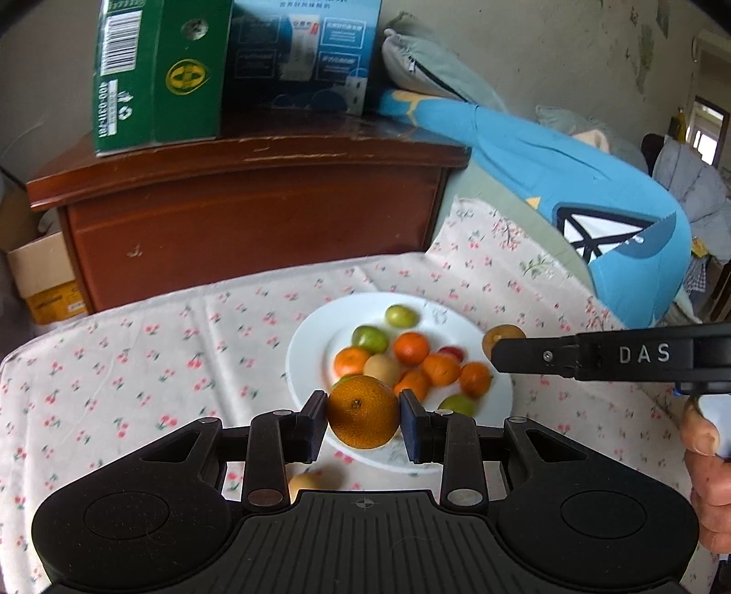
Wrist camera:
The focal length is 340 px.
So to get the cardboard box at x=293, y=52 to the fruit at x=364, y=415, are we moving it closer to the camera or farther from the camera?
closer
If the robot picked up the white plate at x=325, y=331 and carried it to the fruit at x=364, y=415, would that object end up farther from the camera or closer to it than where it started?
closer
Is the width of the fruit at x=364, y=415 small enough for fingers that open to 58 millimetres?
yes
Picture-wise, does getting the cardboard box at x=293, y=52 to the fruit at x=364, y=415 require moving it down or up?
down
